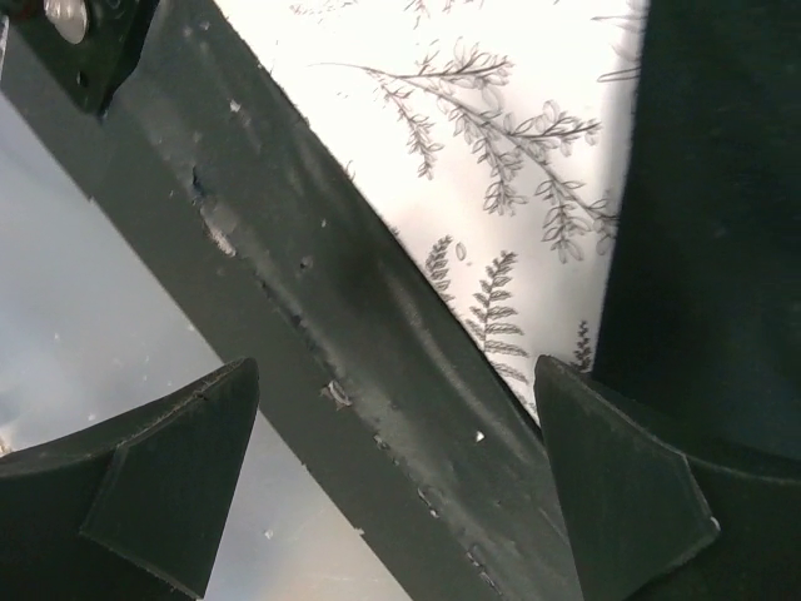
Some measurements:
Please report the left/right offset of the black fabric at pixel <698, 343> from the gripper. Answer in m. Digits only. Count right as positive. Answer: 0.08
